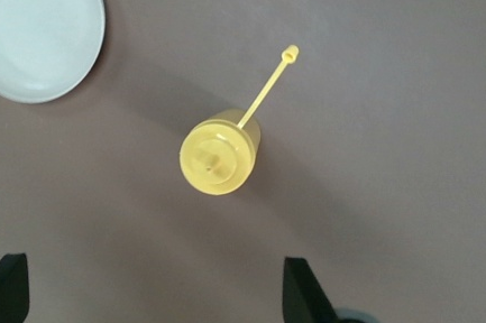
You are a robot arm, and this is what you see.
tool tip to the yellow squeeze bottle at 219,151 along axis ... 196 mm.
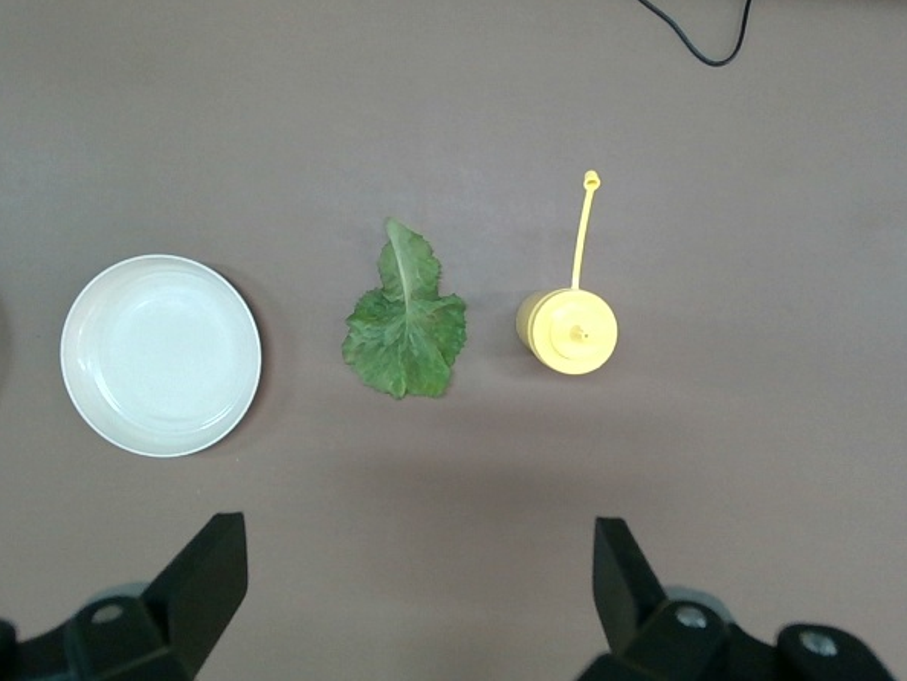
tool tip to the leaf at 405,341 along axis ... 417 mm.
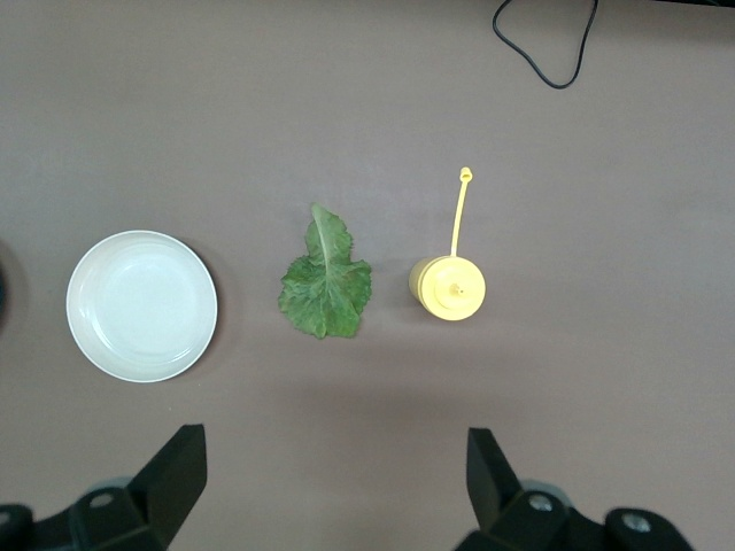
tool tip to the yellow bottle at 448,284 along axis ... 260 mm.
